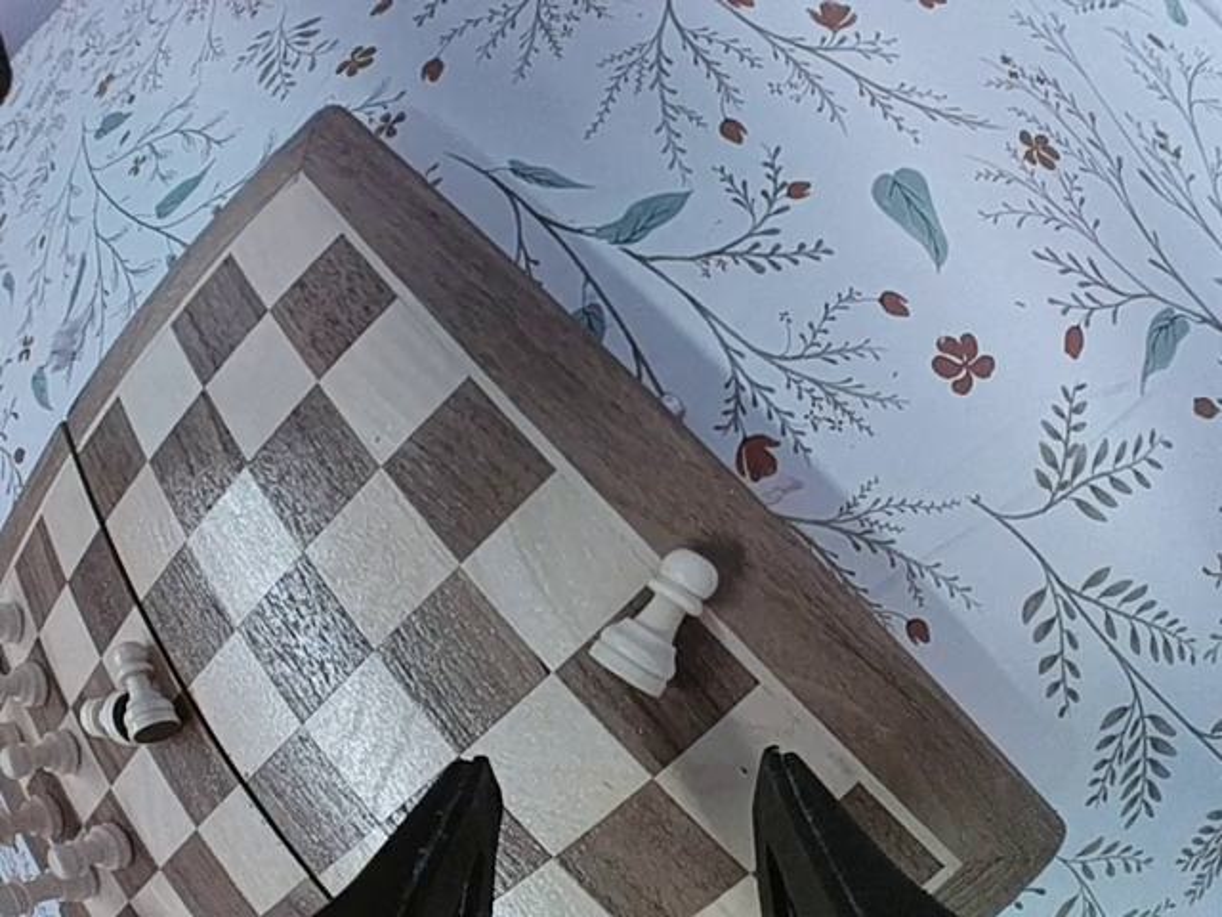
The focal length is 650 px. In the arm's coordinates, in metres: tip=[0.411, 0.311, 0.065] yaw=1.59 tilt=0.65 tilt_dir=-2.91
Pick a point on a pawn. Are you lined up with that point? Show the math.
Pawn: at (634, 648)
Where the gripper would land if lowered vertically: (647, 739)
Offset right in the picture ~ -0.001 m
Offset up in the picture ~ 0.020 m
Picture right, in the arm's axes = (cos(yaw), sin(yaw)) = (cos(1.59), sin(1.59)) = (-0.019, 1.000)
Picture up, in the arm's axes = (-sin(yaw), cos(yaw)) = (-1.000, -0.019)
Move = offset right * picture right + offset up * picture up = -0.001 * (-0.019, 1.000) + 0.020 * (-1.000, -0.019) = (-0.020, -0.001) m
New position = tip + move = (0.411, 0.311) + (-0.020, -0.001) = (0.391, 0.310) m
Distance to move = sqrt((-0.020)**2 + (-0.001)**2) = 0.02002 m
Lined up (within 0.02 m)? 0.02002 >= 0.02, so no
